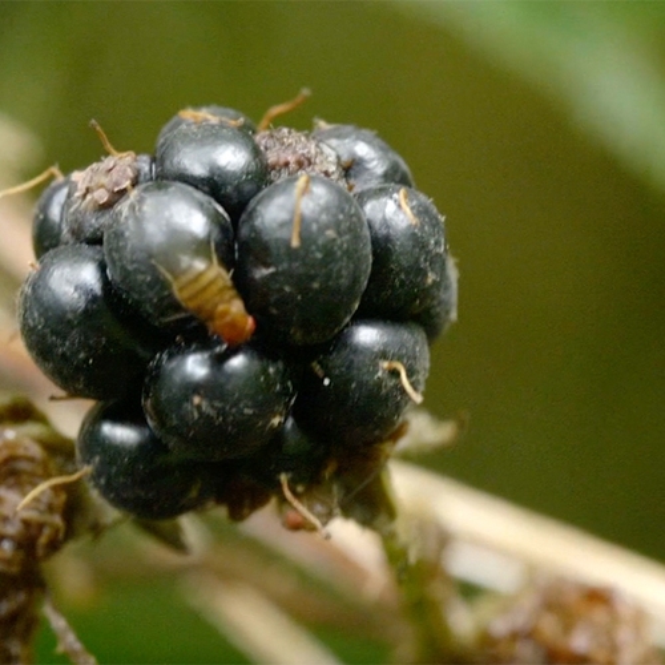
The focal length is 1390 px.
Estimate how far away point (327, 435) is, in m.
0.048
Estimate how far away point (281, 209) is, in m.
0.044
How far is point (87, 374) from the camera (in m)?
0.046
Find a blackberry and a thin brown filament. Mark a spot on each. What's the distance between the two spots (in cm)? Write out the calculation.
Blackberry: at (240, 314), depth ≈ 4.3 cm
Thin brown filament: at (52, 484), depth ≈ 5.2 cm
Offset in the image plane ≈ 1.0 cm
Depth offset = 5.2 - 4.3 = 0.9 cm
Straight-line distance = sqrt(offset in the image plane^2 + depth offset^2) = sqrt(1.0^2 + 0.9^2) = 1.3 cm
